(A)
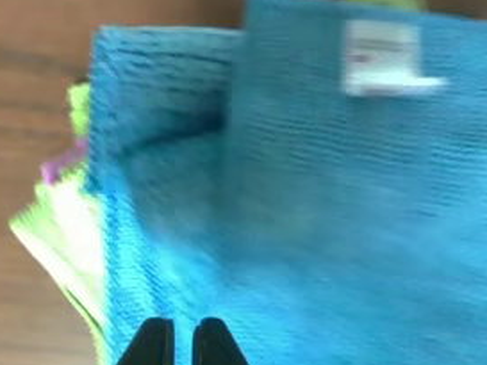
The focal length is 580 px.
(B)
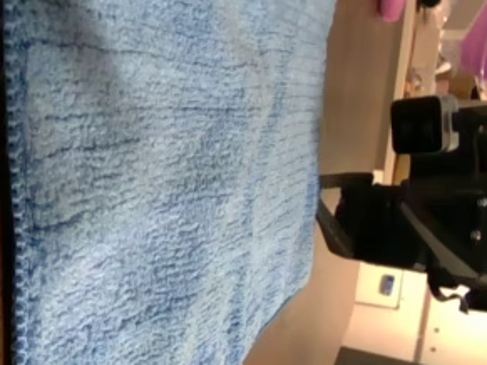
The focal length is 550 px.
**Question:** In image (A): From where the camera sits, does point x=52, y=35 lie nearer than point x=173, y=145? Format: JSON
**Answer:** {"result": false}

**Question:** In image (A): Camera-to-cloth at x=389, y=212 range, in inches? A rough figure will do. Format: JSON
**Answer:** {"result_in": 7}

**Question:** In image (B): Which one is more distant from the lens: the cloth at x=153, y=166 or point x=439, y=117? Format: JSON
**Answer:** {"result": "point x=439, y=117"}

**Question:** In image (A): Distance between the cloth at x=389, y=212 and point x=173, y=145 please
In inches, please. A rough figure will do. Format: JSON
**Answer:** {"result_in": 3}

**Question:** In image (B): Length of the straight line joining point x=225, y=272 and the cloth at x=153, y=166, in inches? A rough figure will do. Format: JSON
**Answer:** {"result_in": 3}

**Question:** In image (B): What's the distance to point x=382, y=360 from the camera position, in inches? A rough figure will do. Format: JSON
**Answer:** {"result_in": 132}

